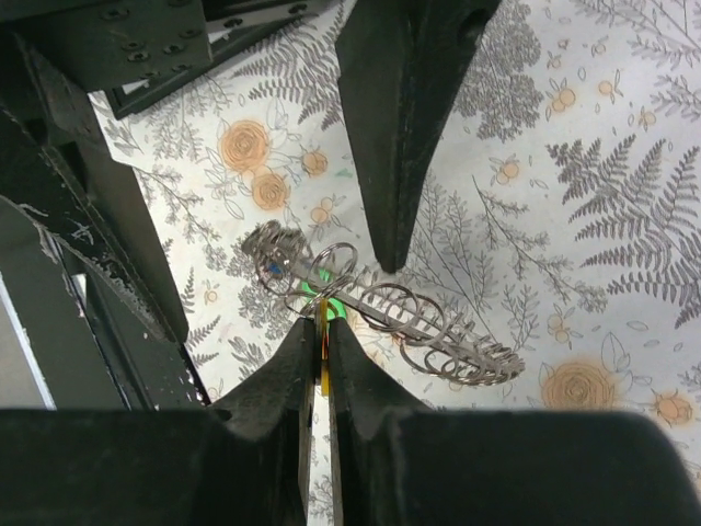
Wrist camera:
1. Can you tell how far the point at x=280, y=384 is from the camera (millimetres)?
90 mm
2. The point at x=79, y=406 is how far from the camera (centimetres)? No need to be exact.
36 cm
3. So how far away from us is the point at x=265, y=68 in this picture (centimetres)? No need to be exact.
36 cm
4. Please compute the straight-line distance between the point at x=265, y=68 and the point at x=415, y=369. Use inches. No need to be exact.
10 in
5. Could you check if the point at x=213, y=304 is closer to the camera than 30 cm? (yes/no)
no
